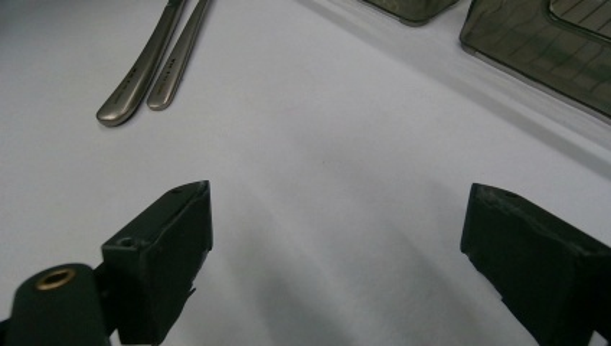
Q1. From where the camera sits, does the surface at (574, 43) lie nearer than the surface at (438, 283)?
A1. No.

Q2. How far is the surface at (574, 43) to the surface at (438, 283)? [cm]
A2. ~12.0 cm.

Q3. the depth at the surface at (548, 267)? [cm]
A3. ~6.3 cm.

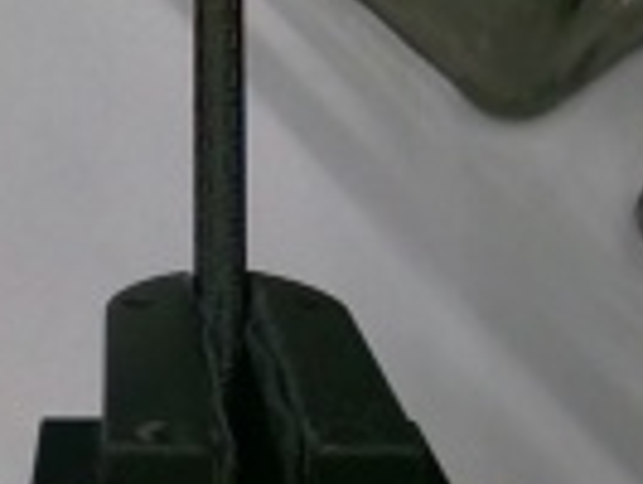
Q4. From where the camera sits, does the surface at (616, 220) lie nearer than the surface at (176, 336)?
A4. No.

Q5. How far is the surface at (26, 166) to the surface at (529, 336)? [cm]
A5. ~9.8 cm.

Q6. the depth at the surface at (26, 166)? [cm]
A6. ~20.2 cm.

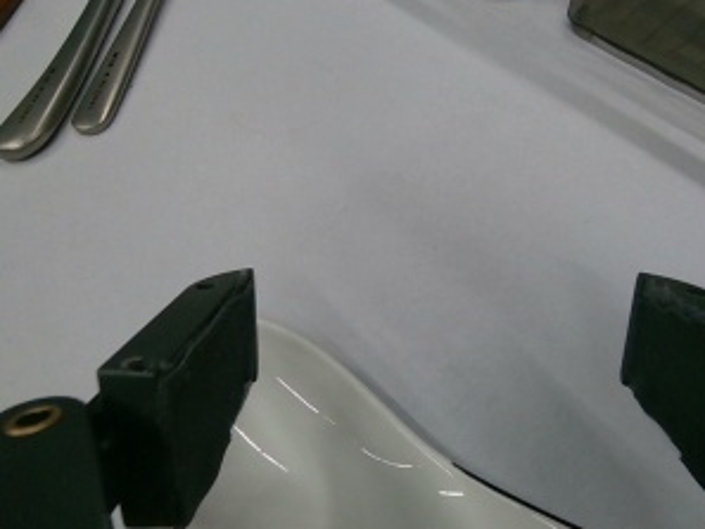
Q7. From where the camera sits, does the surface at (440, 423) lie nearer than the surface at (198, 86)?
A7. Yes.

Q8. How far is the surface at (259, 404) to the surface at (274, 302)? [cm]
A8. ~3.8 cm.

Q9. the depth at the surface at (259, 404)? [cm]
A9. ~10.4 cm.

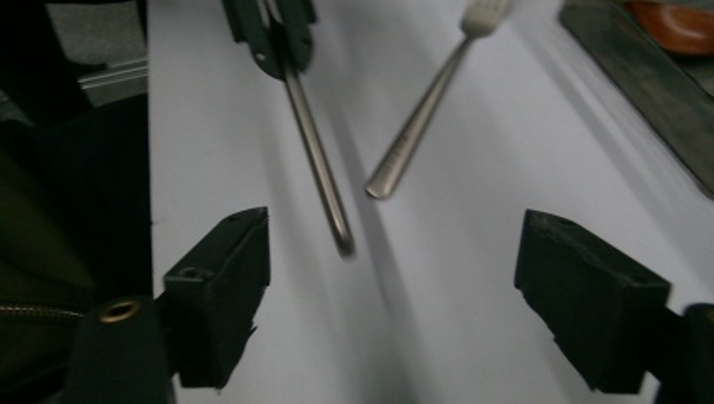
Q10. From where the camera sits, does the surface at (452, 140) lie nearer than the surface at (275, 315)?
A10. No.

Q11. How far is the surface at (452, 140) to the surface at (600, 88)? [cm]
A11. ~9.4 cm.

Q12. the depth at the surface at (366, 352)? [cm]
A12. ~14.8 cm.

